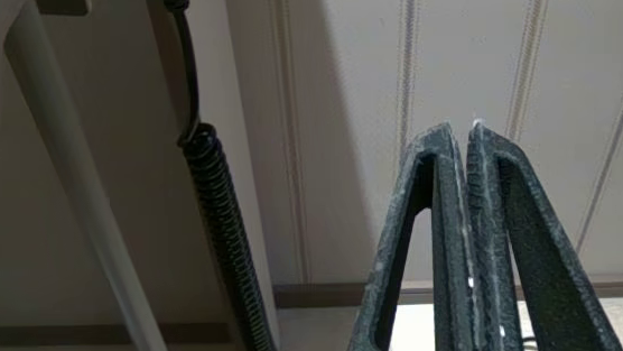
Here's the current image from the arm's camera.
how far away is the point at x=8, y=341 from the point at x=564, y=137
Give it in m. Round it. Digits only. 0.84
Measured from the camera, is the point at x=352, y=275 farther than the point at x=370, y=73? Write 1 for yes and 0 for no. 1
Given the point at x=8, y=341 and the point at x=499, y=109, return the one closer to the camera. point at x=499, y=109
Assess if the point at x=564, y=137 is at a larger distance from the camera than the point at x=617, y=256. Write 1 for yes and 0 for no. 0
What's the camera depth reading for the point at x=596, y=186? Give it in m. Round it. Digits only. 0.88
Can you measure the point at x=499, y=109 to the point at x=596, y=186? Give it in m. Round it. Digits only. 0.19
